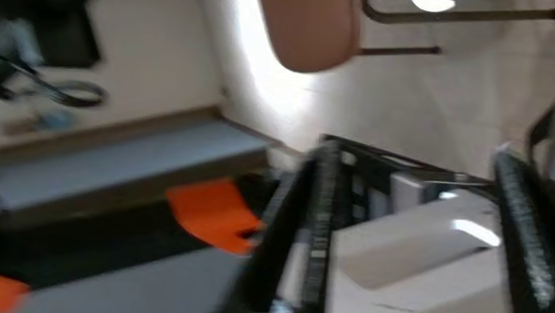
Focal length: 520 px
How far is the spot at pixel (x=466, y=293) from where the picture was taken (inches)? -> 13.4 inches
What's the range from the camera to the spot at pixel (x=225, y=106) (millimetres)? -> 3332 millimetres
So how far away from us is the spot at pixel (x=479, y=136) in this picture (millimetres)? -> 1300 millimetres
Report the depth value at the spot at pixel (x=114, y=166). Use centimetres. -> 265.7 centimetres
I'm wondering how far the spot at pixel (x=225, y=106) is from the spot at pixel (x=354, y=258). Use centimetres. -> 296.4 centimetres
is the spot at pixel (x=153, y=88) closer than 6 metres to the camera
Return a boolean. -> true
